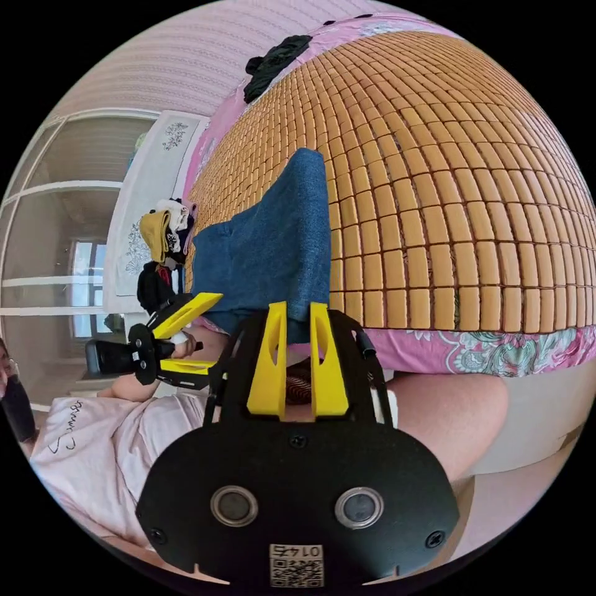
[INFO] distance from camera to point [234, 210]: 44.1 centimetres.
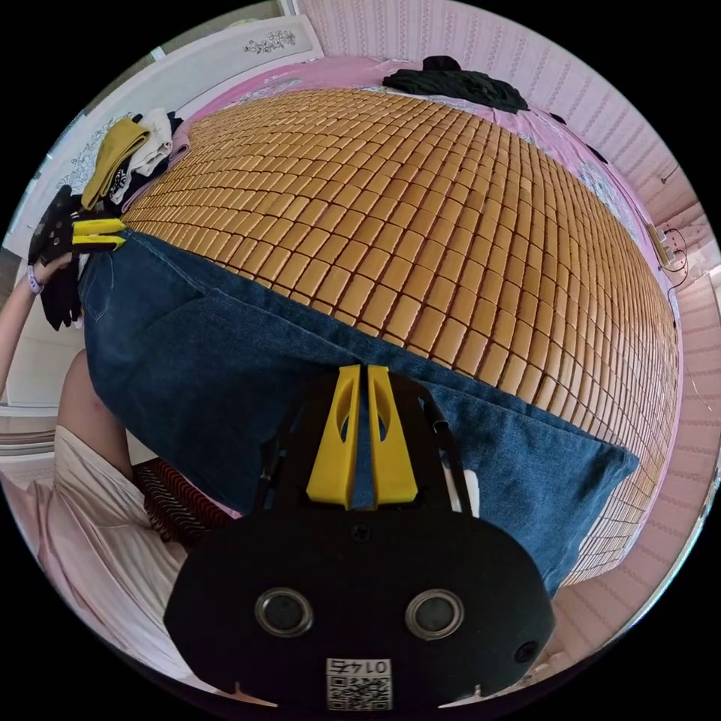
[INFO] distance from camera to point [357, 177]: 22.5 centimetres.
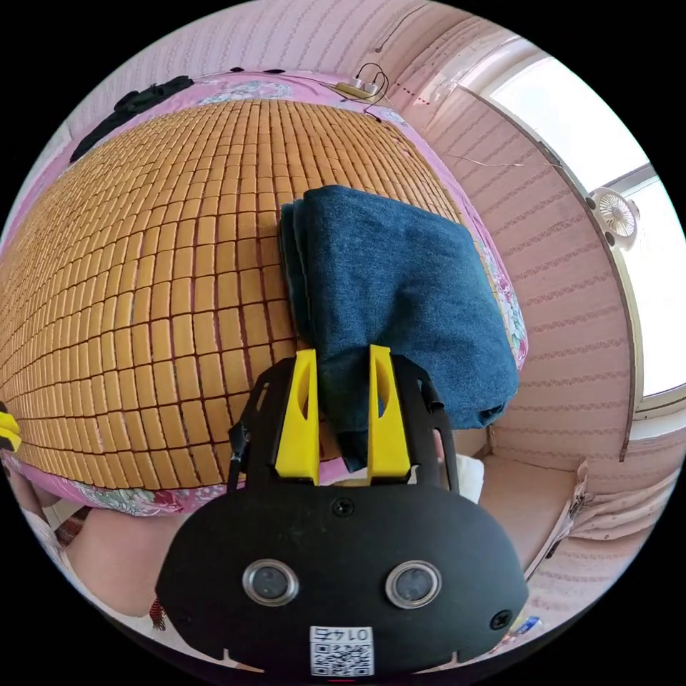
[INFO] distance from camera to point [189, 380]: 15.2 centimetres.
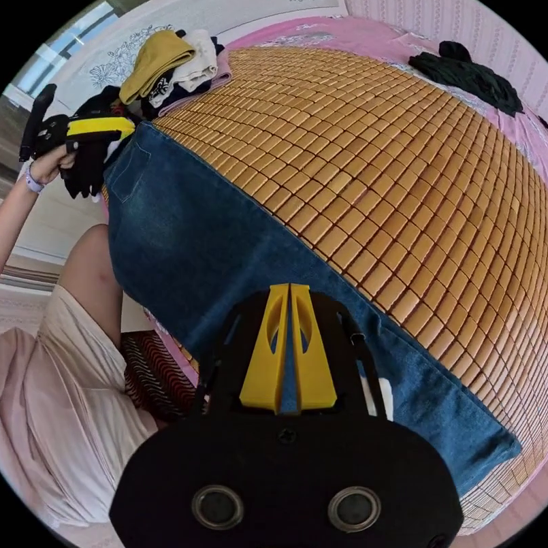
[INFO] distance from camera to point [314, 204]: 27.3 centimetres.
